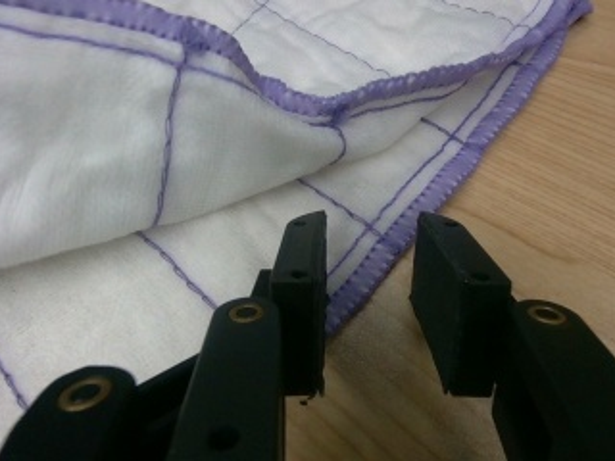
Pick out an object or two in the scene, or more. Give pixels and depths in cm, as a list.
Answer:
- cloth (404, 239): 11.1 cm

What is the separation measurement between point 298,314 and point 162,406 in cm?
2.4

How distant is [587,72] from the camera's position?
0.144 meters

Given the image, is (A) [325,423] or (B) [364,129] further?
(B) [364,129]

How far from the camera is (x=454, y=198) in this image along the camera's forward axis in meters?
0.123

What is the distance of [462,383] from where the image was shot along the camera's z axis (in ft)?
0.234

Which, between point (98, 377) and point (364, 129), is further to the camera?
point (364, 129)

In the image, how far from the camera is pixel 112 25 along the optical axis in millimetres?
89

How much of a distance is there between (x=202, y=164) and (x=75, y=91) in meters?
0.030

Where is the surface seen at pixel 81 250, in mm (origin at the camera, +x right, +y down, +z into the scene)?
(-58, 5, 110)

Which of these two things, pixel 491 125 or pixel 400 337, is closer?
pixel 400 337

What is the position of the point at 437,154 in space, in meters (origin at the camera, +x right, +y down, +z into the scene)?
(0.041, -0.024, 0.130)

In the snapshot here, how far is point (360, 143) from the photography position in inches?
4.66

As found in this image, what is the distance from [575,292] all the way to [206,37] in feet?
0.360

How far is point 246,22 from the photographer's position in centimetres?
15.8

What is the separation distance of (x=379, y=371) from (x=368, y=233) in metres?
0.036

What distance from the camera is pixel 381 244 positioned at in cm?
11.1

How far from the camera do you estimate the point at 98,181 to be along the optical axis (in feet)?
0.319
